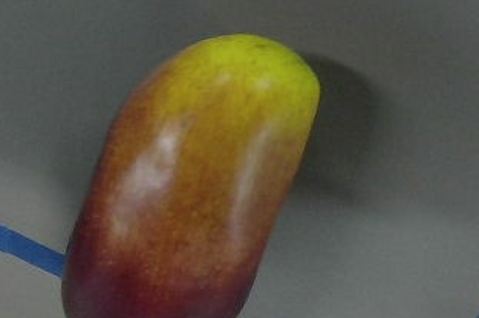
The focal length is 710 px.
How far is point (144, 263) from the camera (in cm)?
21.2
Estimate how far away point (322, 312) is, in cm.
27.0
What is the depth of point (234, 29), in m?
0.254
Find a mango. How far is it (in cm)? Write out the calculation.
Position in the image: (204, 147)
Endpoints: (98, 161), (272, 229)
Apparent size = √((272 - 98)² + (229 - 161)²) = 187 px
Real size ≈ 5.9 cm
Depth = focal length × real size / apparent size = 710 × 5.9 / 187 = 22.4 cm
